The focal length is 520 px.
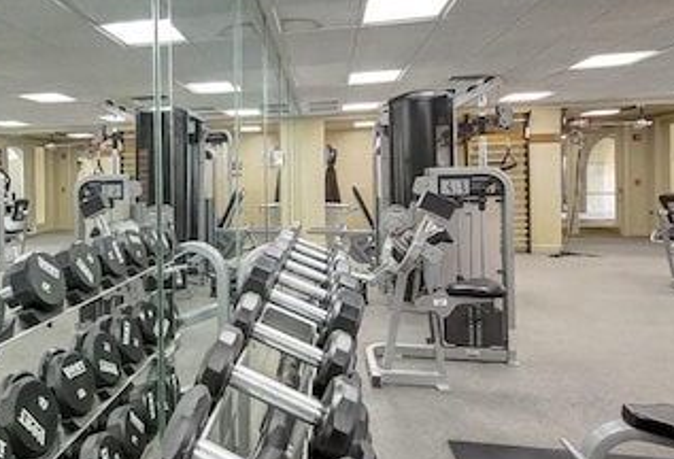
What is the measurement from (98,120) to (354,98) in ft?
13.9

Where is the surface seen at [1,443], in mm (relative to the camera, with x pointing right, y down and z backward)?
(-865, 552, -1246)

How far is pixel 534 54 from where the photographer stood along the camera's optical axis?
5.80 meters

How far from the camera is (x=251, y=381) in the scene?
1.27m

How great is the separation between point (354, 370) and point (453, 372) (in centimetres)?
258

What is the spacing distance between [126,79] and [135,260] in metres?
3.64

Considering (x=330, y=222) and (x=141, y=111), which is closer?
(x=141, y=111)

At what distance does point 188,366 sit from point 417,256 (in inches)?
60.6

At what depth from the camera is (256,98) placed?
14.5 feet

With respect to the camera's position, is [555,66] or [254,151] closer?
[254,151]

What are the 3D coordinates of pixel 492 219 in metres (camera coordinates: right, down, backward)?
(1.37, -0.14, -5.57)

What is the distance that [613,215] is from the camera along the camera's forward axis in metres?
13.1

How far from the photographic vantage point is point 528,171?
394 inches

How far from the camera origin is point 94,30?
366 centimetres

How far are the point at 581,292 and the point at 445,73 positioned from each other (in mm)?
2844

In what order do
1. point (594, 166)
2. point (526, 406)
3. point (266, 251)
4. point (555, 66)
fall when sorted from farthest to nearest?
point (594, 166) → point (555, 66) → point (526, 406) → point (266, 251)

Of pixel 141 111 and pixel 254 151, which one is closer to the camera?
pixel 141 111

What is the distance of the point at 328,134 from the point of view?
1203 cm

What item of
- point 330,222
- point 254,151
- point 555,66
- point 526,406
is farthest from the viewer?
point 330,222

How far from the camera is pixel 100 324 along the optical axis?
2171 mm

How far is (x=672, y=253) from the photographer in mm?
7652

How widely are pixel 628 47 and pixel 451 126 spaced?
1865 millimetres

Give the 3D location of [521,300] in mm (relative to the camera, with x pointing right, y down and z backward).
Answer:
(1751, 670, -6122)
